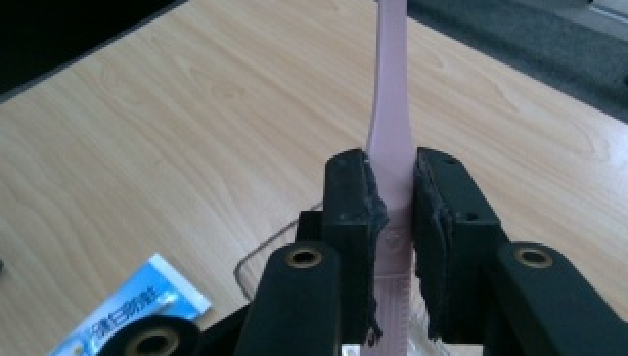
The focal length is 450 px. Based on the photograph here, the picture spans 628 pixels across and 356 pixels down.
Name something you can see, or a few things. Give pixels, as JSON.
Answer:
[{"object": "pink toothbrush", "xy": [389, 89]}]

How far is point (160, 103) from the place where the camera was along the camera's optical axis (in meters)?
0.433

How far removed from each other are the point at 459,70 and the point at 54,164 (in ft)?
1.231

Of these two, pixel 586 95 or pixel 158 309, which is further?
pixel 586 95

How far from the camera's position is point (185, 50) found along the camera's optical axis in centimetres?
47.6

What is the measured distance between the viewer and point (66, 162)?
40.3 cm

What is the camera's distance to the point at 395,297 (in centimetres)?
9.7

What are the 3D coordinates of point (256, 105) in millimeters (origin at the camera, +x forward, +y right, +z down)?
(416, -52, -68)

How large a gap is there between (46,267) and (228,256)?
0.136 m

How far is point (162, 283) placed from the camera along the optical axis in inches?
12.26

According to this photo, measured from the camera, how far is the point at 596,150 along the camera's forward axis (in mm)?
342

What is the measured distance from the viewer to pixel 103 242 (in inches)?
13.82

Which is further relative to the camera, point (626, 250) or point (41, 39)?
point (41, 39)

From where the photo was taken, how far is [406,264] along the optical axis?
9.6 cm

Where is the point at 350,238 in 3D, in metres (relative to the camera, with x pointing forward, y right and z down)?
(0.078, 0.007, 0.010)

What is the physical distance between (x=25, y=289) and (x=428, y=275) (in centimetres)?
34.5

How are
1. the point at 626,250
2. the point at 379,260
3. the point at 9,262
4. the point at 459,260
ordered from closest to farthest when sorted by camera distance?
1. the point at 459,260
2. the point at 379,260
3. the point at 626,250
4. the point at 9,262

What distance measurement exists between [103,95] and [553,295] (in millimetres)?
466
